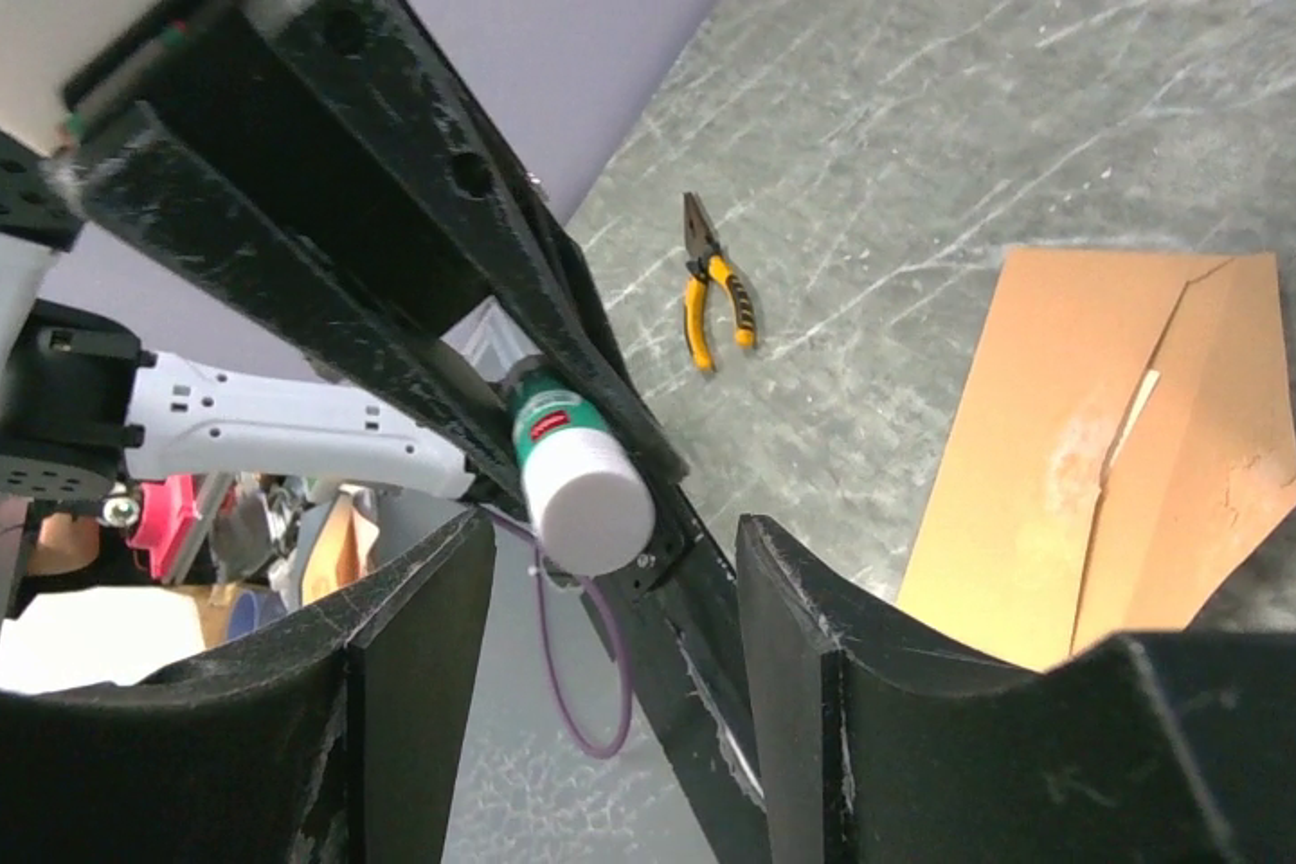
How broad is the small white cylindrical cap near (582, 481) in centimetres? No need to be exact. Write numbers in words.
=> Two centimetres.
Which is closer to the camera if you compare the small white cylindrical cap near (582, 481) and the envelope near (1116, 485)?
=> The small white cylindrical cap.
